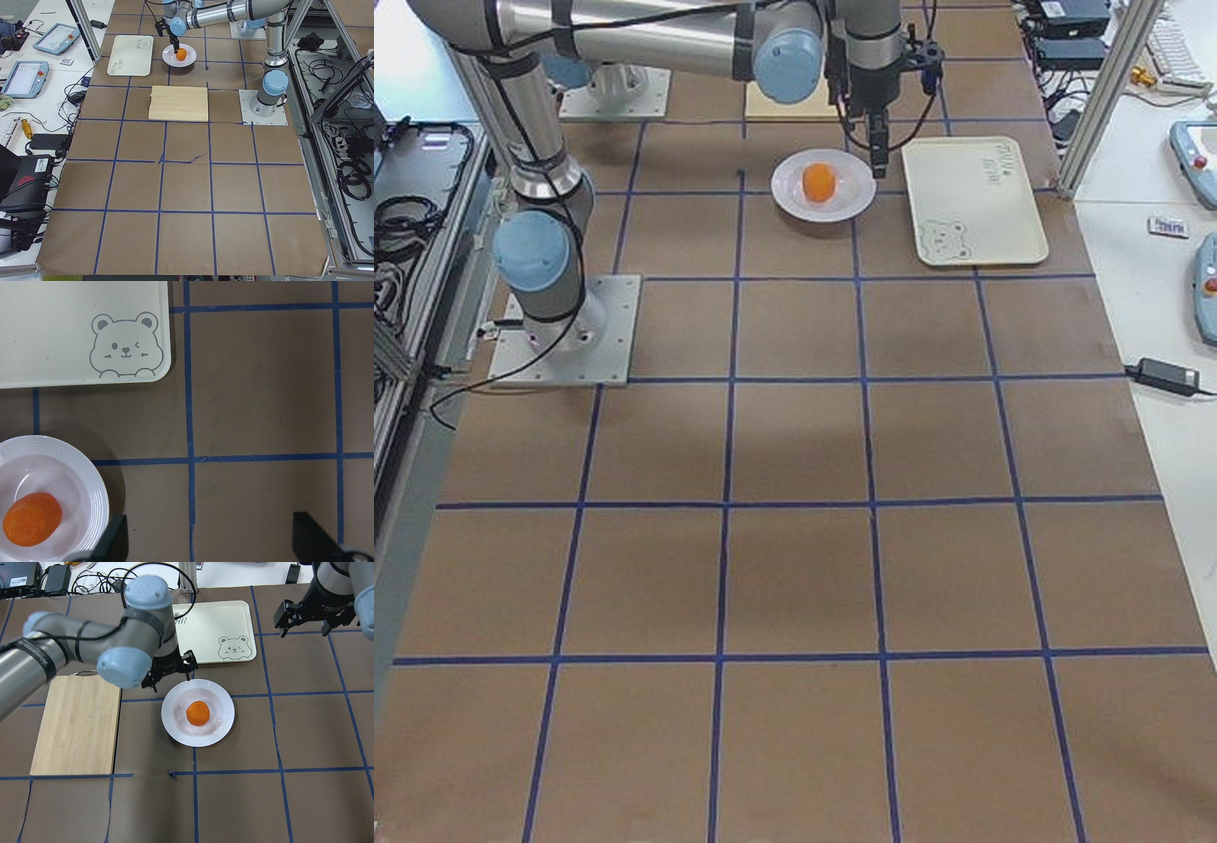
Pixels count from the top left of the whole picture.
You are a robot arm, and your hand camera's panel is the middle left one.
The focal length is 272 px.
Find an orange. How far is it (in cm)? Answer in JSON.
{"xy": [32, 518], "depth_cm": 37.0}
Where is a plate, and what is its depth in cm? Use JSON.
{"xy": [96, 486], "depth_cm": 40.9}
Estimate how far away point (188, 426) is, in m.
0.44
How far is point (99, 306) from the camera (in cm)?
42.8
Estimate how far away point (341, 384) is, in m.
0.43
